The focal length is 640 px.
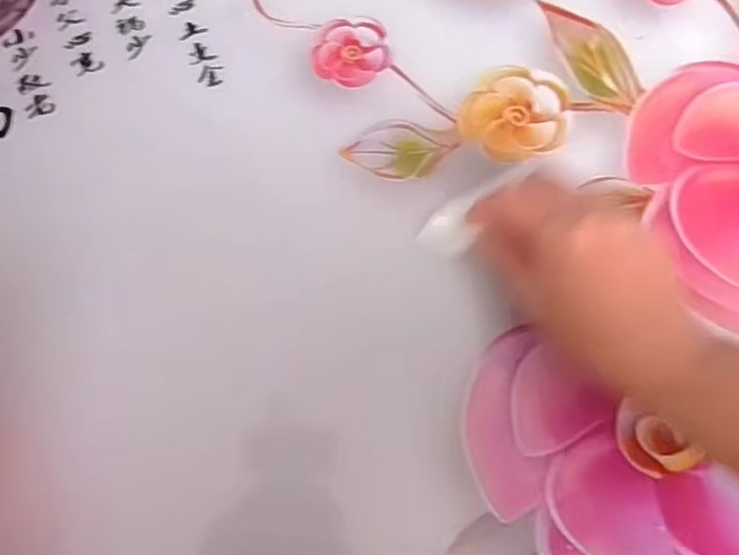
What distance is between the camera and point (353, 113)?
1.330 feet

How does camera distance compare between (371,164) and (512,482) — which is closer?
(512,482)

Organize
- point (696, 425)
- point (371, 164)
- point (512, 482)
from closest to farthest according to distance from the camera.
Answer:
point (696, 425)
point (512, 482)
point (371, 164)

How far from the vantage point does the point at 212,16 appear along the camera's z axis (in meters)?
0.407

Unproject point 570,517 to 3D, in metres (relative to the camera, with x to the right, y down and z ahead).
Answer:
(0.100, 0.124, 0.365)

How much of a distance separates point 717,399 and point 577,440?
3.37 inches

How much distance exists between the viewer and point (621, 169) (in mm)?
426

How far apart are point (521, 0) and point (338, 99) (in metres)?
0.150

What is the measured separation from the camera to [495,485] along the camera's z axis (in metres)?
0.362

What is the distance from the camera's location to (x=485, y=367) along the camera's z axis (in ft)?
1.225

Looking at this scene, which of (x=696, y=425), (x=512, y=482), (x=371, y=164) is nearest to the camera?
(x=696, y=425)

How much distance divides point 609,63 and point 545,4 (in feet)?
0.191

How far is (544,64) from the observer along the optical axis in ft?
1.437

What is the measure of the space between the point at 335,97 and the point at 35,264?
217mm

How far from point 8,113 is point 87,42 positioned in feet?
0.232

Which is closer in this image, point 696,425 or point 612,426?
point 696,425

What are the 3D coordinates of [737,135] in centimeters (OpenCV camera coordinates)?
(22.4, -9.1, 44.0)

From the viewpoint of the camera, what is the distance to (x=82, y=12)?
0.396 metres

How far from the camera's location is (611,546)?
1.195ft

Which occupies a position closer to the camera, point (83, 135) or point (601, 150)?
point (83, 135)

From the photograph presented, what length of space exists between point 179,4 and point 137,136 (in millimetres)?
98

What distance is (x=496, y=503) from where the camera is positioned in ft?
1.177

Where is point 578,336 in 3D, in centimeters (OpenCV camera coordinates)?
(9.7, 2.7, 33.4)
